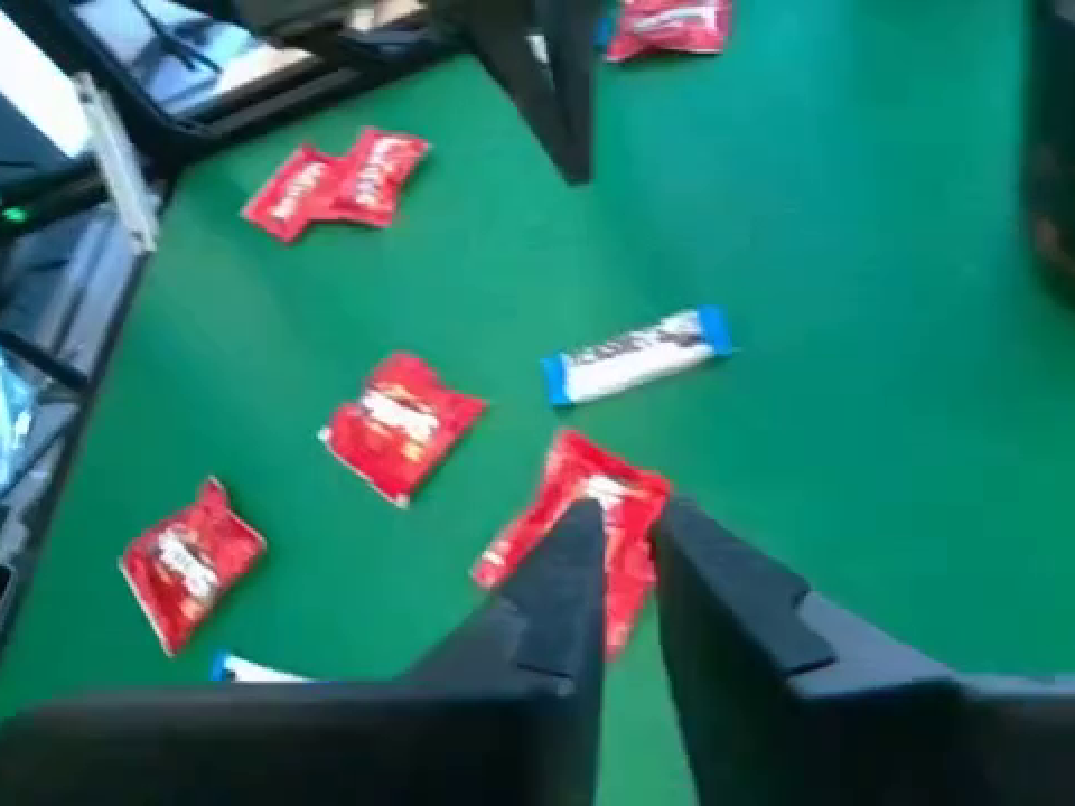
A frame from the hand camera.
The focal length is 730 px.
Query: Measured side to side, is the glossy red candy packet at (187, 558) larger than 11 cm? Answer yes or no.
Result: No
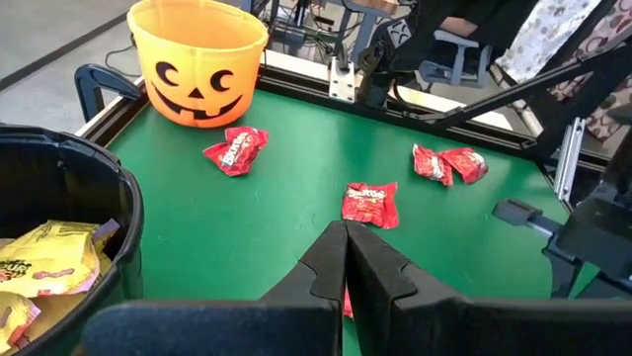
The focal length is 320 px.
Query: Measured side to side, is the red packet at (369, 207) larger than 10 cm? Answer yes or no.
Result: No
